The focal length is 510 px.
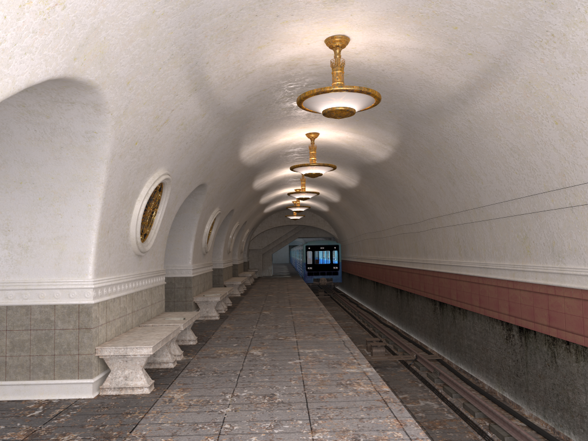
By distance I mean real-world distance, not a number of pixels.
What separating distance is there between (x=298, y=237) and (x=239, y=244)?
9750mm

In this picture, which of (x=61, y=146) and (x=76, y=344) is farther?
(x=76, y=344)

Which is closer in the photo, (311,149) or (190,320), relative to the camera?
(190,320)

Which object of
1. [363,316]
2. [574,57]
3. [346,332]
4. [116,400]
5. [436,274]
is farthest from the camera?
[363,316]

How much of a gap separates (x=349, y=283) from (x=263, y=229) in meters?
6.12

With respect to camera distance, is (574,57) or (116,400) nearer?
(574,57)

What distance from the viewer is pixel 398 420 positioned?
443 cm

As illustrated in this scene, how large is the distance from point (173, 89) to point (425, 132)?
4712 millimetres

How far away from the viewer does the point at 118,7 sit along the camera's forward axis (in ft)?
11.9

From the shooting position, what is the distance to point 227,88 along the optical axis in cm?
657

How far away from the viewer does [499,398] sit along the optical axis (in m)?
8.50

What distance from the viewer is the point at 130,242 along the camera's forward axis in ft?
21.7

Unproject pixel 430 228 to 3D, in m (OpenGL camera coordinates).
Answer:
(3.17, -0.18, -11.78)

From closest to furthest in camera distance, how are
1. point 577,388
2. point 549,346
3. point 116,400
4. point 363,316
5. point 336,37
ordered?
point 116,400 → point 336,37 → point 577,388 → point 549,346 → point 363,316

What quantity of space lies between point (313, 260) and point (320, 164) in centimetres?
1877

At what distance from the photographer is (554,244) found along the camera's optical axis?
6.63 meters

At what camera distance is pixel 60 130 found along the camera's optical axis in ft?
15.8

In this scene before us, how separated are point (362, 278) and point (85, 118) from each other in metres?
19.6

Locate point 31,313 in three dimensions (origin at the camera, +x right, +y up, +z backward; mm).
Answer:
(-2753, -980, -5348)

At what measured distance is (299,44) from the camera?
6106mm

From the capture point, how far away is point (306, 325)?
10.2 meters

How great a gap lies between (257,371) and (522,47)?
4.69m

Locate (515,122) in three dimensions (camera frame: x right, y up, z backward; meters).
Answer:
(2.74, 1.21, -6.28)
